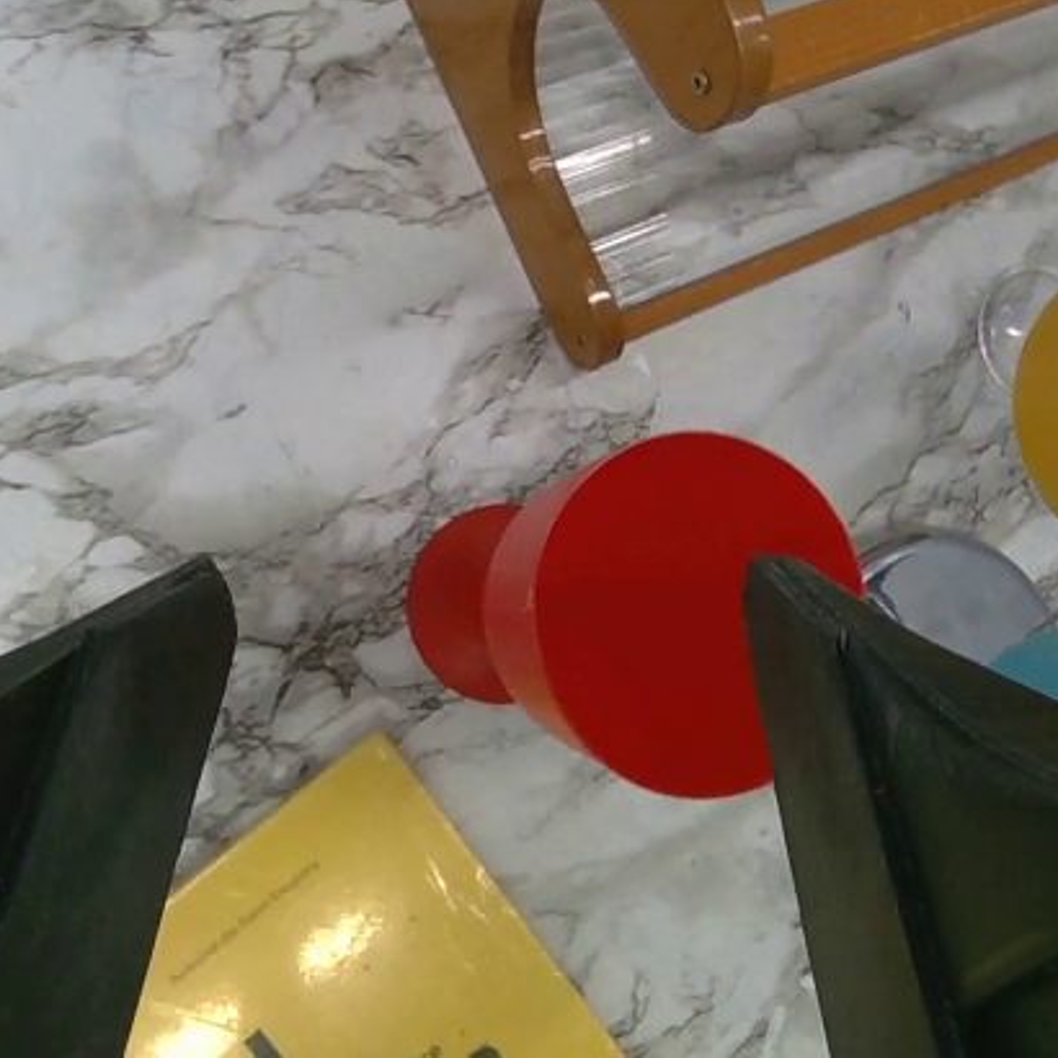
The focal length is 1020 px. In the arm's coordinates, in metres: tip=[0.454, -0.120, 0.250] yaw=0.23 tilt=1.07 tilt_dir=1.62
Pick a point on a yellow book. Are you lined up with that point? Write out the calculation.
Yellow book: at (347, 935)
Where the gripper would land if lowered vertically: (314, 603)
Error right in the image ≈ 0.013 m
Error up in the image ≈ -0.112 m
Image right, in the arm's axes = (cos(yaw), sin(yaw)) = (cos(0.23), sin(0.23)) = (0.974, 0.228)
Image up, in the arm's axes = (-sin(yaw), cos(yaw)) = (-0.228, 0.974)
Move = error right × image right + error up × image up = 0.013 × (0.974, 0.228) + (-0.112) × (-0.228, 0.974) = (0.038, -0.106) m
Goal = tip + move = (0.454, -0.120) + (0.038, -0.106) = (0.492, -0.226) m
Distance to move = √(0.038² + (-0.106)²) = 0.113 m
Lined up (within 0.02 m)? 0.113 ≥ 0.02, so no
